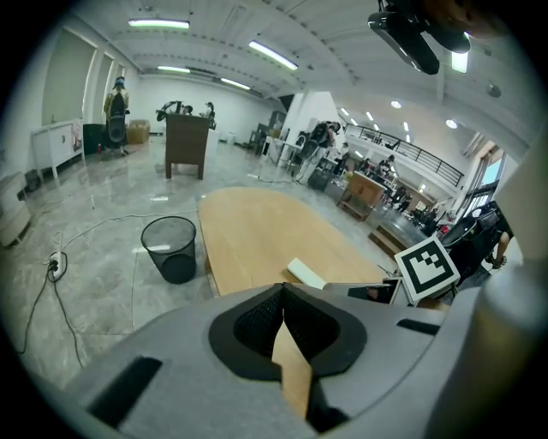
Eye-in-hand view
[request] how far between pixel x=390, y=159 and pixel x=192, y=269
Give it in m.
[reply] Roughly 5.576 m.
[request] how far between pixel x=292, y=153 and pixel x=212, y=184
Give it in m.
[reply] Roughly 3.081 m.
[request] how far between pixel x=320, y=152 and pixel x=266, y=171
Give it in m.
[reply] Roughly 1.245 m.
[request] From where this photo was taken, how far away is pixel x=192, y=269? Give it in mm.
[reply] Roughly 571 mm.
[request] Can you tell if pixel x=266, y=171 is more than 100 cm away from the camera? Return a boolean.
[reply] True
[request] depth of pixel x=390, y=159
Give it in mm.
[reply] Roughly 3349 mm.
